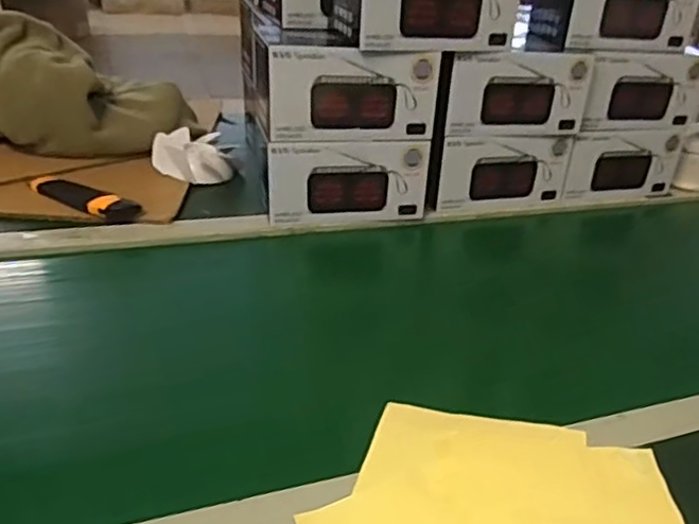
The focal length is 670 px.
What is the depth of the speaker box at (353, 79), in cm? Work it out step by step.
Edges: (243, 74), (434, 115)
Physical size across the line of sight ≈ 23.1 cm
Size in pixels = √((434 − 243)² + (115 − 74)²) = 195 px
Depth = focal length × physical size / size in pixels = 670 × 23.1 / 195 = 79.4 cm
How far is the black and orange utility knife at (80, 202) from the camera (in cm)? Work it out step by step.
Edges: (33, 180), (139, 219)
Physical size across the line of sight ≈ 13.1 cm
Size in pixels = √((139 − 33)² + (219 − 180)²) = 113 px
Depth = focal length × physical size / size in pixels = 670 × 13.1 / 113 = 77.7 cm
